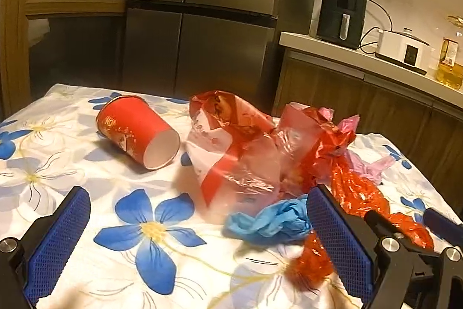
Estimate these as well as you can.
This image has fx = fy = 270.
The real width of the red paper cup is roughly 5.6 cm.
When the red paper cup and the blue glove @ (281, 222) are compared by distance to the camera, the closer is the blue glove.
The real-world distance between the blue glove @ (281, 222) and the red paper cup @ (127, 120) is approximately 19.2 cm.
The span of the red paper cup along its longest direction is 10.2 cm.
